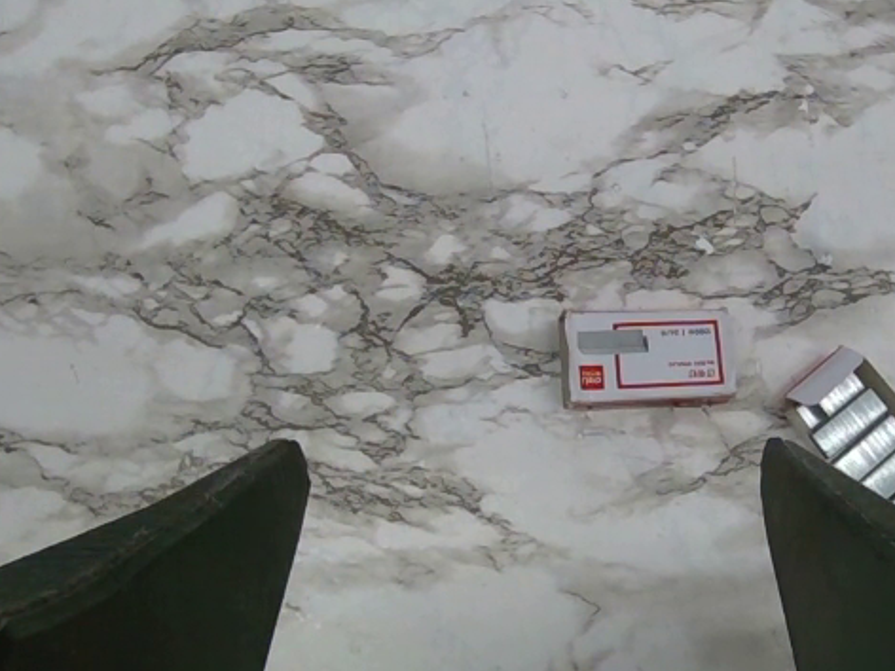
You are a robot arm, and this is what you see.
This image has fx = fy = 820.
What depth would a depth sensor at the camera report for the red-and-white box at <643, 355>? Use millimeters. Tell me briefly.
Answer:
Depth: 328 millimeters.
The red-and-white box at <643, 355>: how long? Use millimeters. Tell me briefly.
Answer:
around 68 millimeters
How wide must the gripper open to fit around the red-and-white box at <643, 355>? Use millimeters. Tell me briefly.
Answer:
About 37 millimeters across.
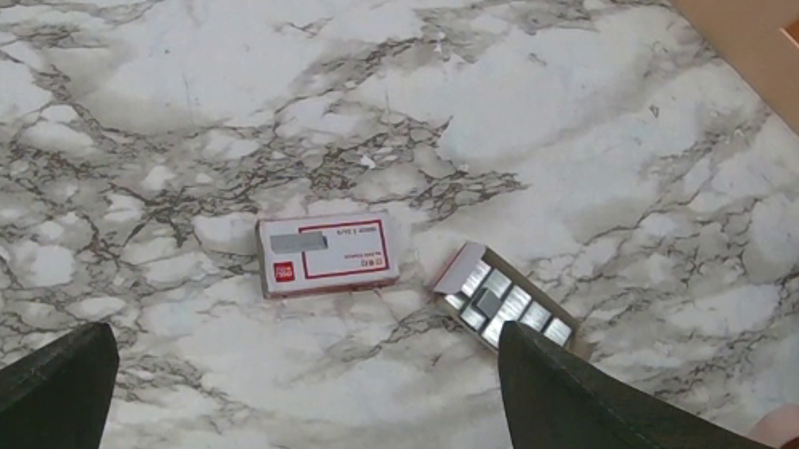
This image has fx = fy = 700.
What depth would a depth sensor at the camera report for the red-and-white box at <329, 254>? Use millimeters. Tell me briefly.
Answer:
Depth: 348 millimeters.
